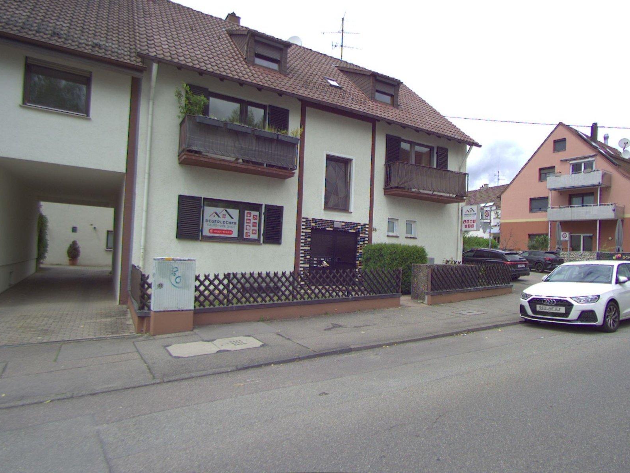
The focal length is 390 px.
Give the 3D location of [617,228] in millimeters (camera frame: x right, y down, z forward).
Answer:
(22711, -594, 28744)

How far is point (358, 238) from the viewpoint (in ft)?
48.7

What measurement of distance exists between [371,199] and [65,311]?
1048 cm

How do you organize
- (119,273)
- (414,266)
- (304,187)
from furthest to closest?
(304,187), (414,266), (119,273)

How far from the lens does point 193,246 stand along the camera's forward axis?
38.9 feet

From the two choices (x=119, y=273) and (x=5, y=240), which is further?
(x=5, y=240)

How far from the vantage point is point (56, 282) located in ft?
47.4

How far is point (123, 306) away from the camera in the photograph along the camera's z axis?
33.7 ft

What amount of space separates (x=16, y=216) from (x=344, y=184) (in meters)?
11.8

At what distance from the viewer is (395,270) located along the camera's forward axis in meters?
10.9

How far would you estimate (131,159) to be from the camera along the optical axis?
11.0 metres

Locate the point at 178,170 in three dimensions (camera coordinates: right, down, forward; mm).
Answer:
(-4074, -1898, 11665)

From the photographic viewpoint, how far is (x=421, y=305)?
10.7 metres

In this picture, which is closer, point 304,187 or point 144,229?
point 144,229

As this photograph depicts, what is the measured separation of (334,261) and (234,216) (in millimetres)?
4187

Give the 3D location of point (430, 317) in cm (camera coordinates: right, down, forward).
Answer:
(268, 180, 893)

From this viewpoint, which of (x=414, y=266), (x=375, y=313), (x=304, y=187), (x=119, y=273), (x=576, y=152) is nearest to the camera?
(x=375, y=313)

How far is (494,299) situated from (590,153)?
99.7 feet

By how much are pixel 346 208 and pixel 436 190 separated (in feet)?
15.6

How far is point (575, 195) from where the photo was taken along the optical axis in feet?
116

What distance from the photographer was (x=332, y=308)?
9734 mm

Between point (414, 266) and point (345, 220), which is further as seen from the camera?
point (345, 220)

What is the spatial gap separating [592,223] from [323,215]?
30971mm
